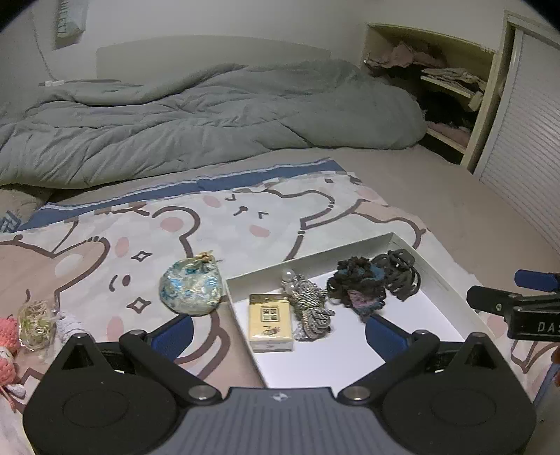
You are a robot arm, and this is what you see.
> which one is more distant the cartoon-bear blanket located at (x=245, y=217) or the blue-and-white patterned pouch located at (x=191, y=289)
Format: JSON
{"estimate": "cartoon-bear blanket"}
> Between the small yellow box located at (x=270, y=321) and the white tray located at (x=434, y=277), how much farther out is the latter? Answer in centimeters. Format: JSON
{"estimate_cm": 6.5}
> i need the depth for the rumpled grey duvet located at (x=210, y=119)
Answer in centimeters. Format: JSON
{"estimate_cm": 70.5}
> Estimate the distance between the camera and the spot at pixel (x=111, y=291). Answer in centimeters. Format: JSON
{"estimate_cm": 34.2}
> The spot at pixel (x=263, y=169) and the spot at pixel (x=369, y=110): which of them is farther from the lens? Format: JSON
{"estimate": "spot at pixel (x=369, y=110)"}
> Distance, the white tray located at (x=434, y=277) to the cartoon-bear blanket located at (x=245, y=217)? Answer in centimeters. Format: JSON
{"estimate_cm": 37.1}
